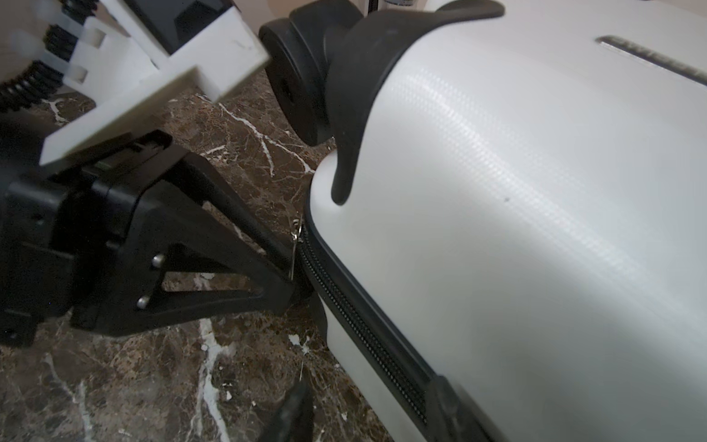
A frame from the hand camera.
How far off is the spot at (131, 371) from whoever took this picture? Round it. roughly 23 cm
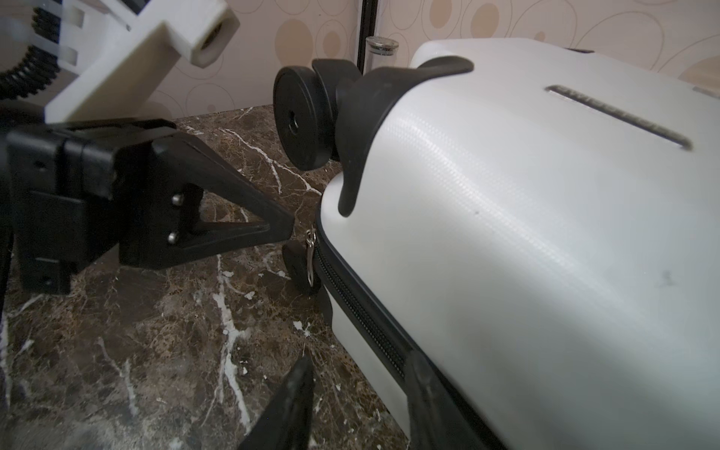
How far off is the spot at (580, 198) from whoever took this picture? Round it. roughly 8 cm
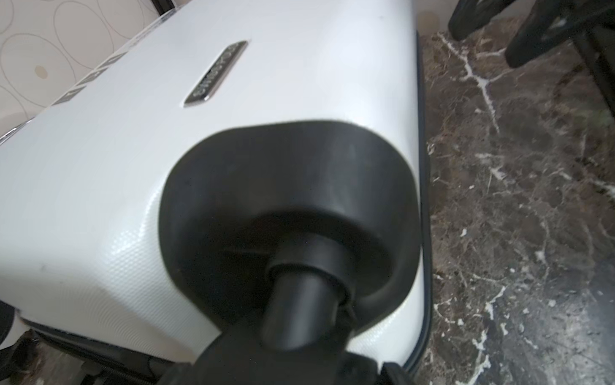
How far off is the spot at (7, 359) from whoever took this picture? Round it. roughly 33 cm
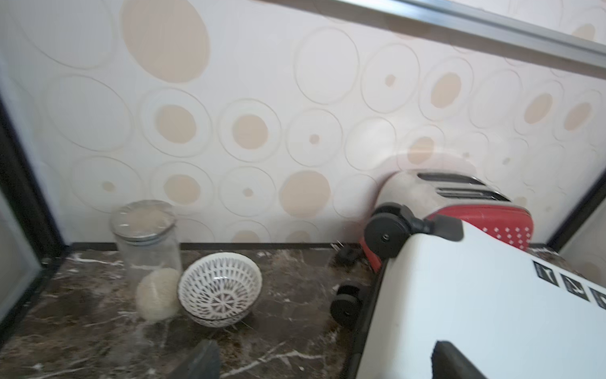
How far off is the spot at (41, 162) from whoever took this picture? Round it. roughly 44 cm
